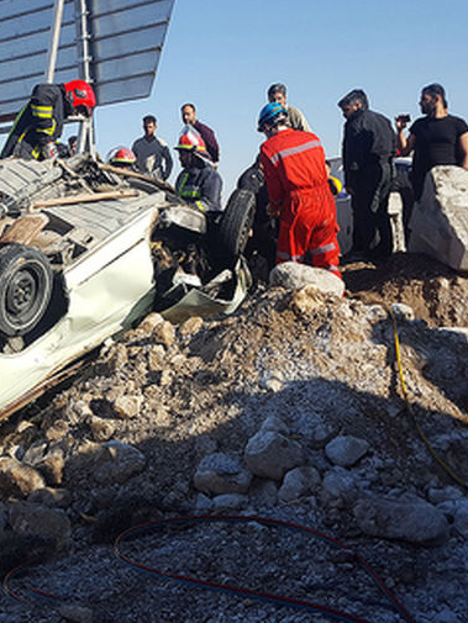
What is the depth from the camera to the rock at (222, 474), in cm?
418.4
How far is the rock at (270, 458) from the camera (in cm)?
412.9
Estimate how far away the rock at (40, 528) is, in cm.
408.2
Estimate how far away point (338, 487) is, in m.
3.934
